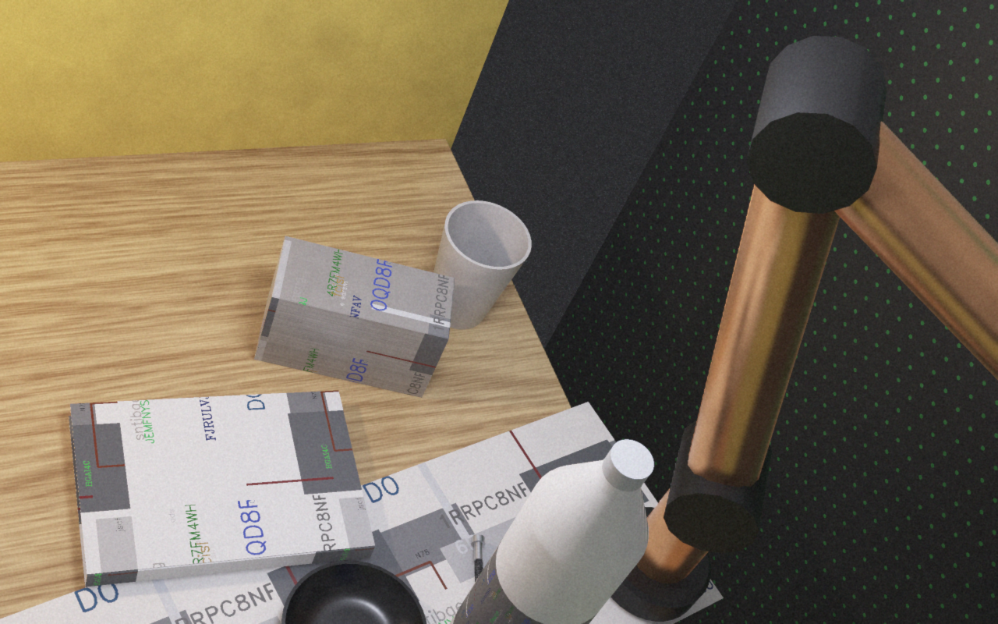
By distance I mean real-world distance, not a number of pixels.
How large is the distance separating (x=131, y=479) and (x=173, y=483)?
0.033 m

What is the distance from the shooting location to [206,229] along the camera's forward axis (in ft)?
4.188

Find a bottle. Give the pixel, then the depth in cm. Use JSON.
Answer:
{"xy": [567, 544], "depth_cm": 88.1}

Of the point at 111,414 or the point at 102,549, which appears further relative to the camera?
the point at 111,414

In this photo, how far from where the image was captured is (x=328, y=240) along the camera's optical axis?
1316mm

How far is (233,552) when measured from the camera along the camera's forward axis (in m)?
1.052

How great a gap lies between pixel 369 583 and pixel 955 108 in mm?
685

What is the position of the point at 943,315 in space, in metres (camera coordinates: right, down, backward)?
(0.276, 0.002, -0.822)

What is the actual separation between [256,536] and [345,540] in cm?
7.3

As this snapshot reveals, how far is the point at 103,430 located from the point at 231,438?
0.105m

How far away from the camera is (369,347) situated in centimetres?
117.6

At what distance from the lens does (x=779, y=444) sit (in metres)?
1.505

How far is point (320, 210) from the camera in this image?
1.338 metres

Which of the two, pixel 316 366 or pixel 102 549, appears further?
pixel 316 366

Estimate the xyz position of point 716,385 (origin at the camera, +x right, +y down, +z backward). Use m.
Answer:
(0.159, 0.054, -0.965)

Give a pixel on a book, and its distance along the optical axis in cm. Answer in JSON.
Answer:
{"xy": [215, 485], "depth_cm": 108.5}

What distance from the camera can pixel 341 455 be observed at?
3.741 ft

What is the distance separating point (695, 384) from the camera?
1639 millimetres

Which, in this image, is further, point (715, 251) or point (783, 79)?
point (715, 251)
